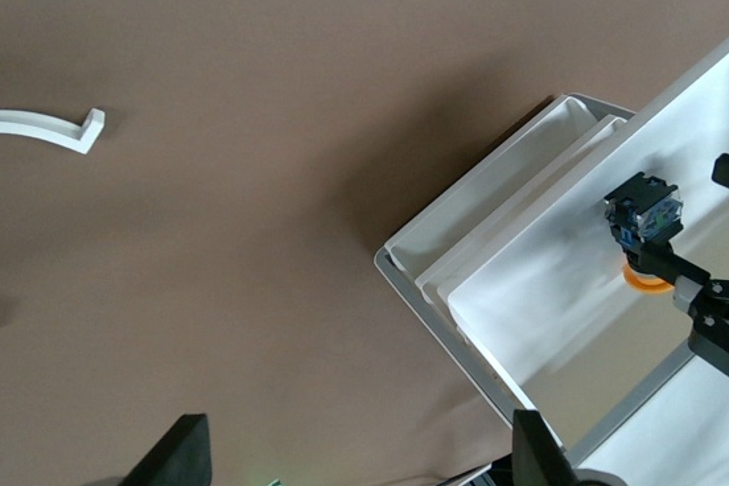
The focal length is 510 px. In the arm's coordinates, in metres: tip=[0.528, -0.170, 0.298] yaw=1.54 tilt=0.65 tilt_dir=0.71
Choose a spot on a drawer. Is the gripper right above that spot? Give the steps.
Drawer: pixel (550, 301)
Spot straight below the gripper: (204, 131)
Offset right in the picture ≈ 0.181 m
Offset up in the picture ≈ -0.092 m
Picture right, in the arm's axes = (cos(yaw), sin(yaw)) = (cos(1.54), sin(1.54)) = (0.031, 1.000)
Picture up, in the arm's axes = (-sin(yaw), cos(yaw)) = (-1.000, 0.031)
Move = offset right × picture right + offset up × picture up = 0.181 × (0.031, 1.000) + (-0.092) × (-1.000, 0.031) = (0.098, 0.178) m
Target = tip + move = (0.528, -0.170) + (0.098, 0.178) = (0.626, 0.008) m
Distance to move = √(0.098² + 0.178²) = 0.203 m
Lined up (within 0.02 m)? 0.203 ≥ 0.02, so no
